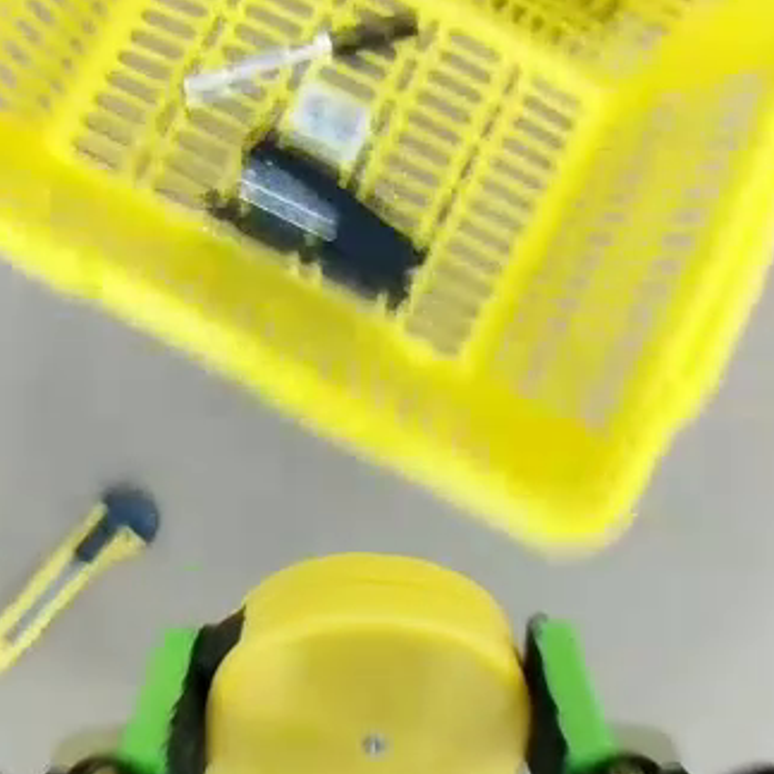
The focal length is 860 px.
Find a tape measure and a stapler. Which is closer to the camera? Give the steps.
Tape measure: at (369, 698), depth ≈ 12.4 cm
Stapler: at (321, 220), depth ≈ 45.4 cm
Comparison: 12.4 < 45.4
Answer: tape measure
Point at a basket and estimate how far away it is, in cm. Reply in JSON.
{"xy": [596, 455], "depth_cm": 31.9}
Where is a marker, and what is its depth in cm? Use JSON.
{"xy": [302, 53], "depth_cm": 44.6}
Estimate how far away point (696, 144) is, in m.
0.35
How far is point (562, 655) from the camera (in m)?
0.13
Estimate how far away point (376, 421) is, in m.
0.29
